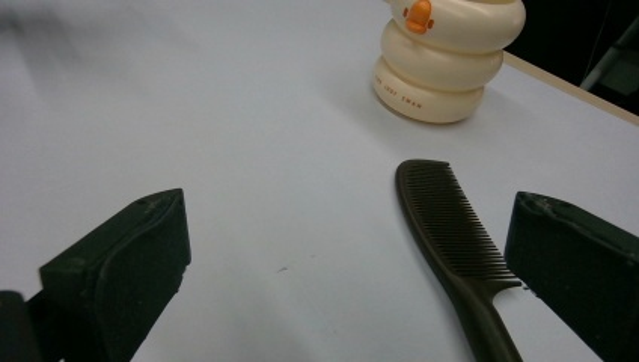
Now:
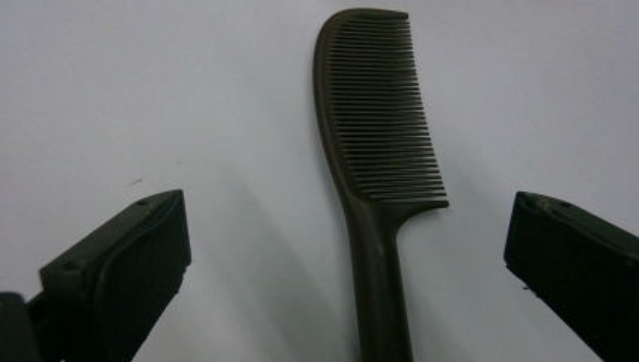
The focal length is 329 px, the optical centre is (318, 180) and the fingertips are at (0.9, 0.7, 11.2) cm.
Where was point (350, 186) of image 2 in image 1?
[447, 267]
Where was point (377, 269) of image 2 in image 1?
[486, 323]
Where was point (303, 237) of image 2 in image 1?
[418, 310]
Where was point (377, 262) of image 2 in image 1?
[485, 318]
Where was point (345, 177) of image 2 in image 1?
[442, 260]
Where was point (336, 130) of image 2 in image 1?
[426, 229]
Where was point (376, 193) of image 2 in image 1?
[467, 274]
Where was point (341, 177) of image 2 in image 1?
[438, 261]
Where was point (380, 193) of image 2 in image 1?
[471, 274]
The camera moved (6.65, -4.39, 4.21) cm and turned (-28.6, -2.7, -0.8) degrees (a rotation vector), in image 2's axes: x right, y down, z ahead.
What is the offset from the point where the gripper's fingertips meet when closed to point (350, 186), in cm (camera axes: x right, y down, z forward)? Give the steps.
Same point in image 1: (447, 267)
Lens distortion: small
Corrected for the turn = (447, 267) rotated by (28.6, 2.7, 0.8) degrees = (465, 101)
Disparity in x = 465 − 350 = 115 px
Pixels from centre = 465 − 318 = 147 px
Depth = (focal length × move right − pixels from centre × move ahead) / disparity = (329 × 6.65 − 147 × 4.21) / 115 = (2187.85 − 618.87) / 115 = 1568.98 / 115 = 13.6 cm
Right of the camera = (x − centre x) × depth / focal length = (350 − 318) × 13.6 / 329 = 1.3 cm
Down from the camera = (y − centre y) × depth / focal length = (186 − 180) × 13.6 / 329 = 0.2 cm
From the fingertips = (right, down, depth) − fingertips = (1.3, 0.2, 13.6) − (0.9, 0.7, 11.2) = (0.4, -0.5, 2.4) cm
Between the fingers? no
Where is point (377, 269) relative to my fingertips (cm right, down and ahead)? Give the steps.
Same point in image 1: (486, 323)
Lens distortion: small
Corrected for the turn = (486, 323) rotated by (28.6, 2.7, 0.8) degrees = (491, 154)
Disparity in y = 154 − 269 = -115 px
Pixels from centre = 154 − 180 = -26 px
Depth = (focal length × move down − pixels from centre × move ahead) / disparity = (329 × (-4.39) − (-26) × 4.21) / (-115) = (-1444.31 − (-109.46)) / (-115) = -1334.85 / (-115) = 11.6 cm
Right of the camera = (x − centre x) × depth / focal length = (377 − 318) × 11.6 / 329 = 2.1 cm
Down from the camera = (y − centre y) × depth / focal length = (269 − 180) × 11.6 / 329 = 3.1 cm
From the fingertips = (right, down, depth) − fingertips = (2.1, 3.1, 11.6) − (0.9, 0.7, 11.2) = (1.2, 2.4, 0.4) cm
Between the fingers? no
